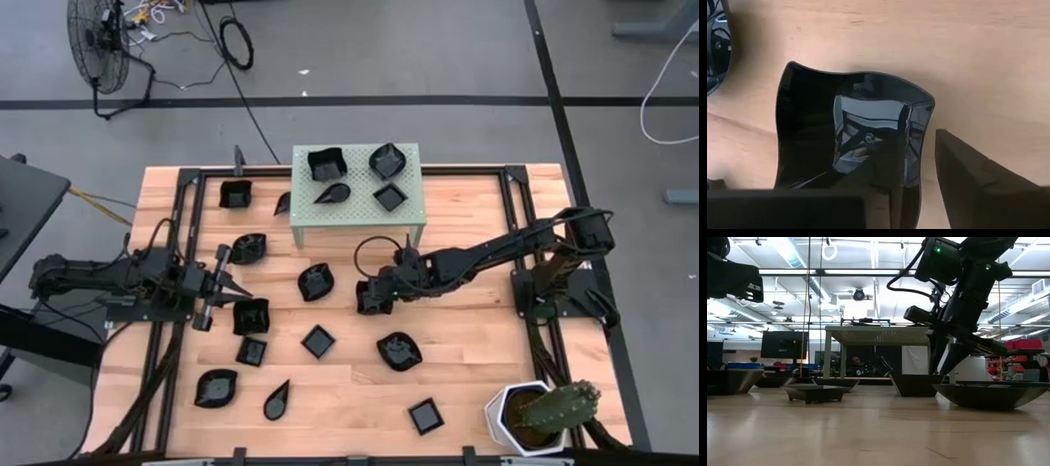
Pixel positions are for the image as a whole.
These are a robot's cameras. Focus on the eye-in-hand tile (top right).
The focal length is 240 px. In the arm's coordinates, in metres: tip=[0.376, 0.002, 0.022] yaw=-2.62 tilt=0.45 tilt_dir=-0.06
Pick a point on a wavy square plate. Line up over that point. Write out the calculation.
Wavy square plate: pixel (852, 134)
Spot straight below the gripper: (925, 135)
Error right in the image: about -0.038 m
Error up in the image: about -0.001 m
Image right, in the arm's axes = (cos(yaw), sin(yaw)) = (cos(-2.62), sin(-2.62)) = (-0.867, -0.498)
Image up, in the arm's axes = (-sin(yaw), cos(yaw)) = (0.498, -0.867)
Move = error right * image right + error up * image up = -0.038 * (-0.867, -0.498) + (-0.001) * (0.498, -0.867) = (0.032, 0.020) m
Goal = tip + move = (0.376, 0.002) + (0.032, 0.020) = (0.408, 0.022) m
Distance to move = sqrt(0.032^2 + 0.020^2) = 0.038 m
Lined up before moving (within 0.02 m)? 0.038 >= 0.02, so no
